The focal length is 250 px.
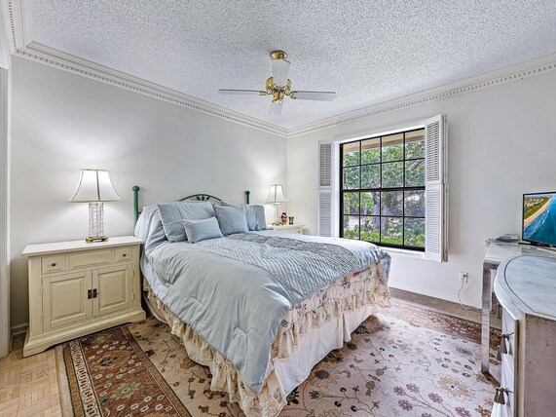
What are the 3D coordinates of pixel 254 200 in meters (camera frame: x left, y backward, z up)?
(0.38, -4.35, 0.14)

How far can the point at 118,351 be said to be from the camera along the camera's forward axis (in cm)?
208

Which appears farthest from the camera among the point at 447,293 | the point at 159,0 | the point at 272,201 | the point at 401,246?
the point at 272,201

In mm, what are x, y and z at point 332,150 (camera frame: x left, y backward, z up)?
(-905, -4146, 951)

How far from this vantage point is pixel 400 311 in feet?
8.88

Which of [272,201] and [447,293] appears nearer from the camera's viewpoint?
[447,293]

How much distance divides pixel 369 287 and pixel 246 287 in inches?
59.0

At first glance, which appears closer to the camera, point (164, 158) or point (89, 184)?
point (89, 184)

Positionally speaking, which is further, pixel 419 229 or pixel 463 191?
pixel 419 229

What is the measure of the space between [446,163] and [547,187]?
896mm

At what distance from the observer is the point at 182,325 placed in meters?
1.96

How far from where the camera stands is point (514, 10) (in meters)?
1.75

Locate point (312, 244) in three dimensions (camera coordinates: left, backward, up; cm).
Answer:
(-31, -225, -32)

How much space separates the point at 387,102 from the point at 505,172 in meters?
1.65

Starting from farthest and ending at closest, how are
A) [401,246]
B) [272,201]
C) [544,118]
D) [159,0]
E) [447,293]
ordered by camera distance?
[272,201]
[401,246]
[447,293]
[544,118]
[159,0]

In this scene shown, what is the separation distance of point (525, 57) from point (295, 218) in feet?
11.6

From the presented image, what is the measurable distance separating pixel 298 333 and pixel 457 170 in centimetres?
266

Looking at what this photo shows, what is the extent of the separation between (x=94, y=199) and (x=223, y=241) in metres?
1.23

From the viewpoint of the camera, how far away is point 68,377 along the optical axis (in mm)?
1785

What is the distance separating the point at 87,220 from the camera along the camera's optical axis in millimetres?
2697

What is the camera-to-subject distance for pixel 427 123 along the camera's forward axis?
9.84 feet

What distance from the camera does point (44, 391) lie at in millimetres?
1670

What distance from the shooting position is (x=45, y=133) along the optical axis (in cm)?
247
